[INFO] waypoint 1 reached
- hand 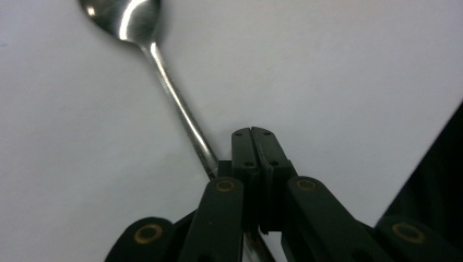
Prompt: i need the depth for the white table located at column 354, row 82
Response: 0.121 meters

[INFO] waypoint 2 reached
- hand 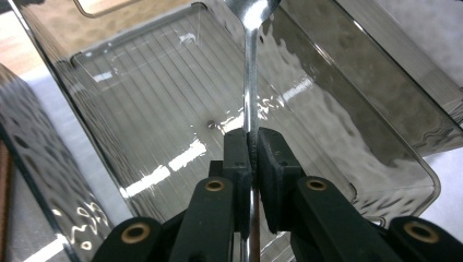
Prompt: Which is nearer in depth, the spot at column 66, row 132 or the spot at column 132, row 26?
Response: the spot at column 66, row 132

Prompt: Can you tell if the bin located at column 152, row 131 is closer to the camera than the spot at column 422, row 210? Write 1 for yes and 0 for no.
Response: 0

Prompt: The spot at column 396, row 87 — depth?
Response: 0.173 meters

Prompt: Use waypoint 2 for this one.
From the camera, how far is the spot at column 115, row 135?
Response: 0.202 meters

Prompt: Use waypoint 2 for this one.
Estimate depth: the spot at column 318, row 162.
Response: 0.217 meters

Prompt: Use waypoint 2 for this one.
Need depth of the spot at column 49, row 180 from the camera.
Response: 0.129 meters

